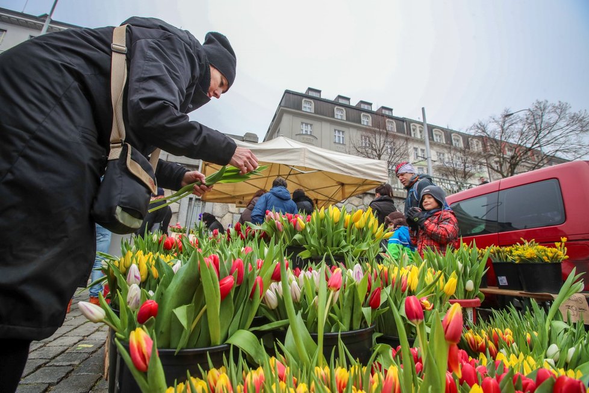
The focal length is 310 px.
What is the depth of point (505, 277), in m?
3.05
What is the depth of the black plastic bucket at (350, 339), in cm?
82.5
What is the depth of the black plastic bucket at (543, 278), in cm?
273.4
